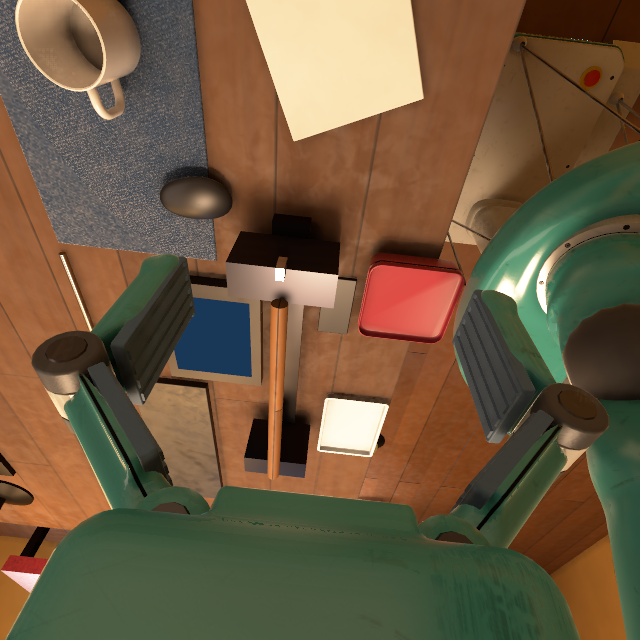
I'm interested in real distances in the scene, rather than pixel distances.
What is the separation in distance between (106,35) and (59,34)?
0.100 m

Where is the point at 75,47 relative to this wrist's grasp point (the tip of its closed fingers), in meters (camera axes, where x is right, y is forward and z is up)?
(-0.306, 0.337, 0.330)

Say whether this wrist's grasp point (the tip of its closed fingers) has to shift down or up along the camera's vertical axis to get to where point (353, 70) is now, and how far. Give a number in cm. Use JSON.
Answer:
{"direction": "up", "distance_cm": 30.4}

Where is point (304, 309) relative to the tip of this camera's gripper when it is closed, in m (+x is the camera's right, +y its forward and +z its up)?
(-0.033, 0.599, 0.013)

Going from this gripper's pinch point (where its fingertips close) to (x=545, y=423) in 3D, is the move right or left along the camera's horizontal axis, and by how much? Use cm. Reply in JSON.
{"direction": "right", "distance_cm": 4.9}

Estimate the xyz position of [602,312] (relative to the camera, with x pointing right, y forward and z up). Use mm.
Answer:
(260, 351, 7)

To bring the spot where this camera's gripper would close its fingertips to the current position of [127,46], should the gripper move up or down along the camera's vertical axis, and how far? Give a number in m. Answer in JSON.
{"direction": "up", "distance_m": 0.310}

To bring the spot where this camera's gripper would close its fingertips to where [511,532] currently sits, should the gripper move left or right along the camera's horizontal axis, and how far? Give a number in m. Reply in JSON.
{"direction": "right", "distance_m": 0.036}

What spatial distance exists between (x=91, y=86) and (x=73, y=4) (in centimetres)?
12.2

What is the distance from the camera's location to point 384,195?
0.582 metres

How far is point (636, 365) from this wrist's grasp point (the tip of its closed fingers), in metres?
0.311

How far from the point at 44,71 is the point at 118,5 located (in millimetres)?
116

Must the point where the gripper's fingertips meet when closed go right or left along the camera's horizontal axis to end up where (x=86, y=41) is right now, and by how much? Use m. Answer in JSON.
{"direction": "left", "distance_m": 0.292}

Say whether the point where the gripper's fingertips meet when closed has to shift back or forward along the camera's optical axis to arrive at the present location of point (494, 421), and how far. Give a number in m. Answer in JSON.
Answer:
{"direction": "back", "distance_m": 0.030}

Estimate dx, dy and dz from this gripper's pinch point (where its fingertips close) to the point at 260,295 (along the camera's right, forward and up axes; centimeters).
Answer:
(-9.2, 43.4, 2.9)

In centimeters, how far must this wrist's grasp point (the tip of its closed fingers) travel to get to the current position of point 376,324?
57.1

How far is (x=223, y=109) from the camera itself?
0.522m

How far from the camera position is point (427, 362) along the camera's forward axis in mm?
1839

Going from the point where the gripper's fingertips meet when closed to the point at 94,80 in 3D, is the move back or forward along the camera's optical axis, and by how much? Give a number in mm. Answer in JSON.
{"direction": "forward", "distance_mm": 325}

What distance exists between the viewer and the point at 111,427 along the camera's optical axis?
77 millimetres
